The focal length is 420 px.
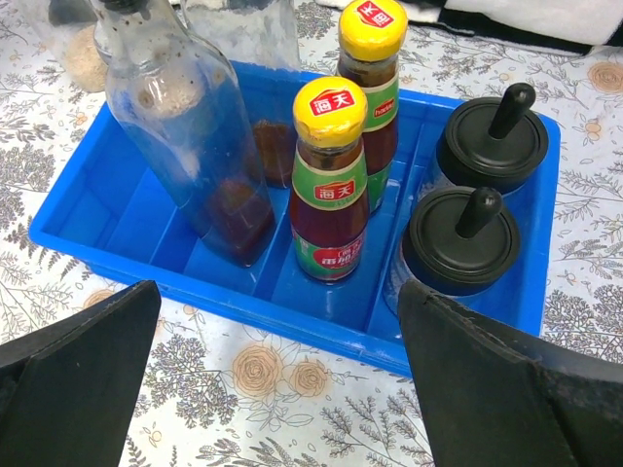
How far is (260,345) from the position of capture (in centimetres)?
33.7

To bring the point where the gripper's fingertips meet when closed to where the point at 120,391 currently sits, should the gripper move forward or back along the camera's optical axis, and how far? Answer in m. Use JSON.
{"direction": "back", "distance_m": 0.038}

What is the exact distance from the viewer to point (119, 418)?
0.362ft

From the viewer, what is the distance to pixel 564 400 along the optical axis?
0.213 feet

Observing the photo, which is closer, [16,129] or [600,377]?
[600,377]

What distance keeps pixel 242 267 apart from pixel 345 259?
102 millimetres

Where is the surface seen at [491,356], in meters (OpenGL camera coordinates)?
(0.035, -0.025, -0.086)

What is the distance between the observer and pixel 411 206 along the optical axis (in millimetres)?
371

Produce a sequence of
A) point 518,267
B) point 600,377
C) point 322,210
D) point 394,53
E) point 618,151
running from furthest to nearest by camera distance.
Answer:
point 618,151
point 518,267
point 322,210
point 394,53
point 600,377

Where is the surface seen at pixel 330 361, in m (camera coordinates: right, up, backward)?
(0.014, -0.100, -0.330)

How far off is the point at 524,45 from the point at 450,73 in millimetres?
81

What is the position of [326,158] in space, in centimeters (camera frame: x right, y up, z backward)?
(0.7, 3.6, -20.2)

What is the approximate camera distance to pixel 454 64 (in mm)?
447

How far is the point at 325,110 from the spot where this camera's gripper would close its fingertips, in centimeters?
8.4

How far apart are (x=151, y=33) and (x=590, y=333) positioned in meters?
0.358

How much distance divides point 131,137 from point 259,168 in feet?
0.296

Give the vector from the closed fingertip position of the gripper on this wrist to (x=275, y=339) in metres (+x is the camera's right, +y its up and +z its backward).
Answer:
(-0.017, -0.065, -0.190)

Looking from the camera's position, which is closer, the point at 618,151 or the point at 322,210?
the point at 322,210

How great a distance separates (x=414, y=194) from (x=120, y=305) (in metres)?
0.306

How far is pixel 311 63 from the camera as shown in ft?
1.500

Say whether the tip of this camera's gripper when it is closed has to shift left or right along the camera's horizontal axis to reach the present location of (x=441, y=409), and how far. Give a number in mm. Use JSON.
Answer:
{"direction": "right", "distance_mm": 46}

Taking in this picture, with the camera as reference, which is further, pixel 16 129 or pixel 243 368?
pixel 16 129

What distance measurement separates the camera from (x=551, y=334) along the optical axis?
33.3 centimetres

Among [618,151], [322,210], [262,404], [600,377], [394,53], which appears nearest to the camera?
[600,377]

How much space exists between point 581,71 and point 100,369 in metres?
0.500

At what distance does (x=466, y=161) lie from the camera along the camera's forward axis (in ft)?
0.871

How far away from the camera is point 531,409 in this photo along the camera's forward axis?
0.238 feet
